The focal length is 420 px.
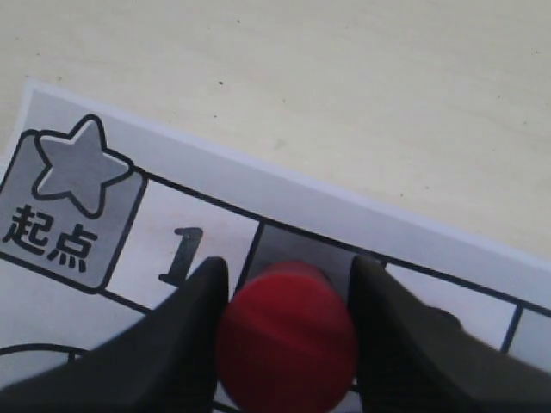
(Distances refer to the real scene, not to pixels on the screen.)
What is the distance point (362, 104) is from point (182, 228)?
0.08 metres

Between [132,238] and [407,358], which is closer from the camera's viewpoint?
[407,358]

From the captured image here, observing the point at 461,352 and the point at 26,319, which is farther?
the point at 26,319

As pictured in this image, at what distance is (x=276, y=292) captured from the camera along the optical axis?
9.6cm

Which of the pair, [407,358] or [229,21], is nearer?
[407,358]

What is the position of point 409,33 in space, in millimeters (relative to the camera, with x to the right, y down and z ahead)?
(50, -58, 159)

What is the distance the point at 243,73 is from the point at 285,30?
0.02m

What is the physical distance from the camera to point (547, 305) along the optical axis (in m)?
0.14

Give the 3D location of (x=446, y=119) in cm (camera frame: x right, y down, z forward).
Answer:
(6.2, -2.6, 15.5)

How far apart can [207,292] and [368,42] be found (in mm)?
114

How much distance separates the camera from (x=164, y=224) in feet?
0.52

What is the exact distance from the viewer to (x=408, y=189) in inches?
6.03

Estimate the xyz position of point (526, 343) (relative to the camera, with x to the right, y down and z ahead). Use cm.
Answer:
(8.5, 5.2, 14.4)

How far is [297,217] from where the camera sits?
15.5cm

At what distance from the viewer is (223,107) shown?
0.532ft

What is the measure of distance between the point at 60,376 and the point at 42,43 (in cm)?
15.3

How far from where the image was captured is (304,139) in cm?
15.8

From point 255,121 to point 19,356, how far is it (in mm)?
124

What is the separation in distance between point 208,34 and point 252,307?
11.3 centimetres

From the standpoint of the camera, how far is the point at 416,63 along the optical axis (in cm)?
15.8

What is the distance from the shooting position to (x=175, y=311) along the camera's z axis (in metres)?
0.09
